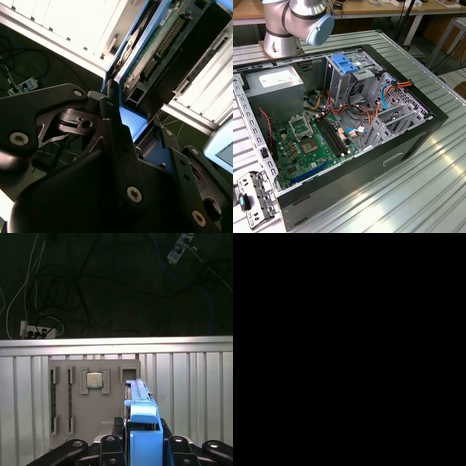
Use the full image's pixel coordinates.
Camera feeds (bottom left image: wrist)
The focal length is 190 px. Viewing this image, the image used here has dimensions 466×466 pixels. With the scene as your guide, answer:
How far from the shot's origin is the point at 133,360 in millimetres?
438

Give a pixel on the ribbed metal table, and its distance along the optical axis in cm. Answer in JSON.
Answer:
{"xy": [214, 393], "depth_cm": 44.2}

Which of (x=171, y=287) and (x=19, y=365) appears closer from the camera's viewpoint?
(x=19, y=365)

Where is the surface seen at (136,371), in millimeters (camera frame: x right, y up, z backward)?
(43, -47, -405)

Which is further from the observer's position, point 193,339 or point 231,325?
point 231,325

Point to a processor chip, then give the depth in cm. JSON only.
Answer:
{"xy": [94, 380], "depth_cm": 42.3}

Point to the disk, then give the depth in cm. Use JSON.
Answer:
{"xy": [142, 410], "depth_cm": 12.7}

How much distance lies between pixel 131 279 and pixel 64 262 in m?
0.461

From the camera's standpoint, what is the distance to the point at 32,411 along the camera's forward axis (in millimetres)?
447

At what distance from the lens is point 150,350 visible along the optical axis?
0.444 metres

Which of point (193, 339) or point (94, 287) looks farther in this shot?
point (94, 287)

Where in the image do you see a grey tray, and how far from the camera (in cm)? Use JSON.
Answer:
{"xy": [69, 413], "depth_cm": 42.2}

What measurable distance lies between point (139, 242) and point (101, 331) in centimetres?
65.0

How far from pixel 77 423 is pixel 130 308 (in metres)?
0.979

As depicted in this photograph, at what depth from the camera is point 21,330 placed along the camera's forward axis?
1272 millimetres

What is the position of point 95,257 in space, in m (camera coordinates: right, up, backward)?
(-0.136, 0.609, -1.287)

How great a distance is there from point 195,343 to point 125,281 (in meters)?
0.962

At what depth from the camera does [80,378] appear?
1.402ft

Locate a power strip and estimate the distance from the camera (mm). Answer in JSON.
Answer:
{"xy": [37, 333], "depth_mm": 1280}

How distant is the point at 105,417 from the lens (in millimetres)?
432

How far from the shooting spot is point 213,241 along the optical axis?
127.6 centimetres

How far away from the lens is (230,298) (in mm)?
1284
